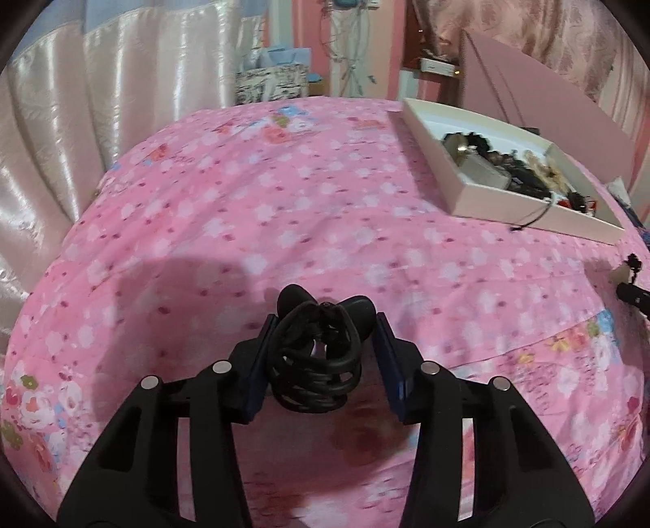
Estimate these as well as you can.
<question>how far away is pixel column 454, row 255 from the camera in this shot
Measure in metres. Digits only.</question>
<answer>0.157</answer>
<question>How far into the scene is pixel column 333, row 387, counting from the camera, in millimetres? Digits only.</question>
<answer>77</answer>
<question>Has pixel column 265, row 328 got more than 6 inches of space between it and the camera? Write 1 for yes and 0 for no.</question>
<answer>0</answer>
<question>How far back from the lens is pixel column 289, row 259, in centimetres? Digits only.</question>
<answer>15.2</answer>
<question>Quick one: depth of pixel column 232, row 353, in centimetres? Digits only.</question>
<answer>8.3</answer>
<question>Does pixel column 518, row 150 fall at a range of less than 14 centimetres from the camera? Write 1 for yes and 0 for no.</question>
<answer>0</answer>
